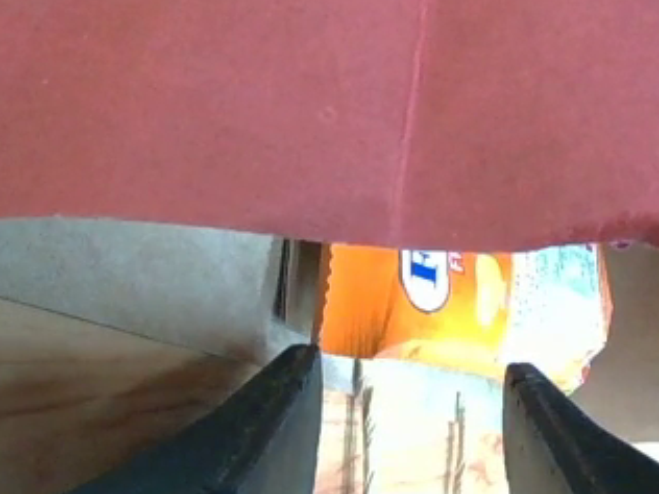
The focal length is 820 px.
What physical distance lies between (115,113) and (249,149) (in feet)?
0.044

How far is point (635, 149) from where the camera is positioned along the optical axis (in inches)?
2.36

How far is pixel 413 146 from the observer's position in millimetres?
66

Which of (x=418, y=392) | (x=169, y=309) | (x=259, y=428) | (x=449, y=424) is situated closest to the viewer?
(x=259, y=428)

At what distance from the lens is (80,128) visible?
75 mm

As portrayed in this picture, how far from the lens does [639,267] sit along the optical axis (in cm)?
35.5

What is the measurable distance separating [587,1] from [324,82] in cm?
2.3

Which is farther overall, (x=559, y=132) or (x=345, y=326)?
(x=345, y=326)

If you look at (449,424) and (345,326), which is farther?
(449,424)

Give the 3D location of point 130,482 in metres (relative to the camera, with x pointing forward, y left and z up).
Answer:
(0.088, 0.021, -0.025)

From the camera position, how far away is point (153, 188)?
0.232 ft

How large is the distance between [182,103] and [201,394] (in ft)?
0.246

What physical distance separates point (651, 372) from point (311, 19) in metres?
0.316

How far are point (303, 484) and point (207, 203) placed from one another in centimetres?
7.9

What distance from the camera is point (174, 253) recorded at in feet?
0.436

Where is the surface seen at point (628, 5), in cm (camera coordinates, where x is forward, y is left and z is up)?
(6.4, -2.4, 1.9)

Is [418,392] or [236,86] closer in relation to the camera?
[236,86]

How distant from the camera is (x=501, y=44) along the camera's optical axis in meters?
0.066

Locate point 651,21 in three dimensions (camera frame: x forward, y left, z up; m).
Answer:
(0.063, -0.025, 0.018)

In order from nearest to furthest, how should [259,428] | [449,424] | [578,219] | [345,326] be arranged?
[578,219] < [259,428] < [345,326] < [449,424]

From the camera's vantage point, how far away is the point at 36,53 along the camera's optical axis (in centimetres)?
7.9

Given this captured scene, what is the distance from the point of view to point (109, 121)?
0.243 feet

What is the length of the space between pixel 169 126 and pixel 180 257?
2.53 inches
